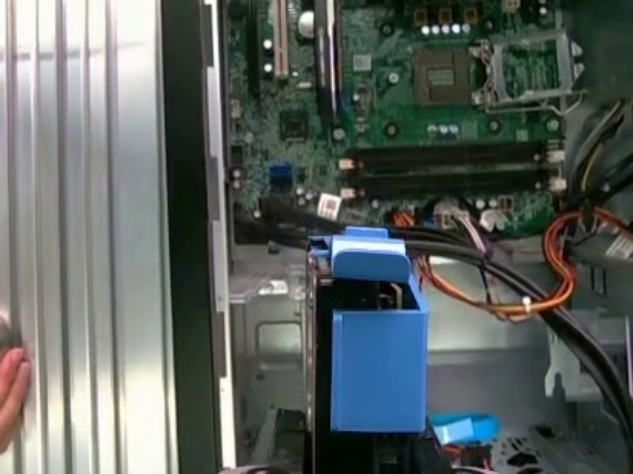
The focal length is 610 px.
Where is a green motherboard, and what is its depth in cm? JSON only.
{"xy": [446, 57], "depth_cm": 44.5}
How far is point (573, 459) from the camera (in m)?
0.401
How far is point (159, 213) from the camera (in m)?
0.463
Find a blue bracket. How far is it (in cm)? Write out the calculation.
Pixel: (377, 342)
Edges: (332, 330), (426, 329)
Span in pixels = √((426 - 332)² + (330 - 329)²) = 94 px
Actual span ≈ 1.9 cm
Depth = focal length · actual span / span in pixels = 610 · 1.9 / 94 = 12.3 cm
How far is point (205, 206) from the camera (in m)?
0.292
